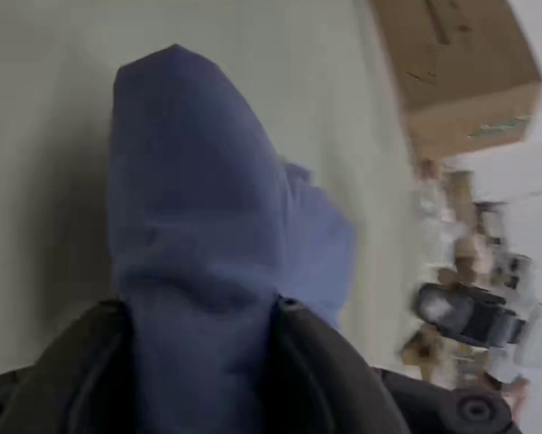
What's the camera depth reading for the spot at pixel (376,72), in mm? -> 687
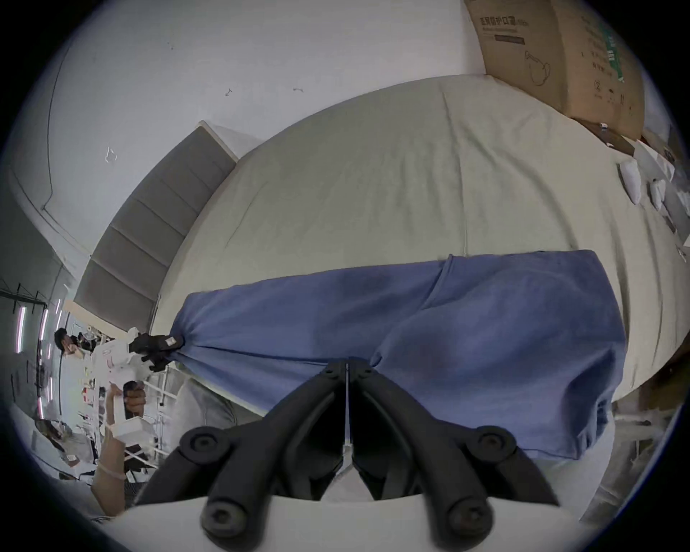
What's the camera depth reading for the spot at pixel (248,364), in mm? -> 217
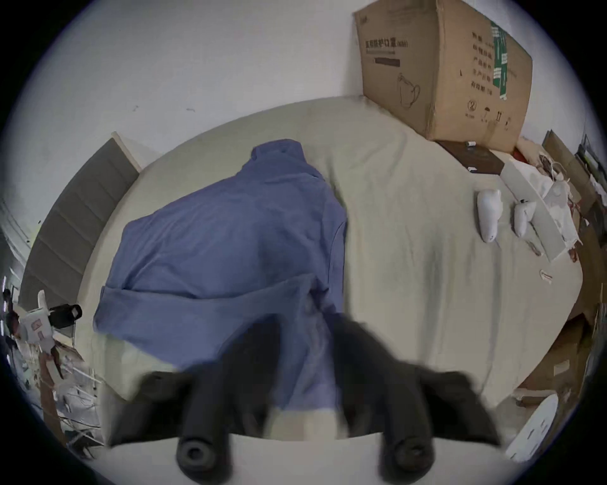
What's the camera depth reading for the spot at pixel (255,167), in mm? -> 355
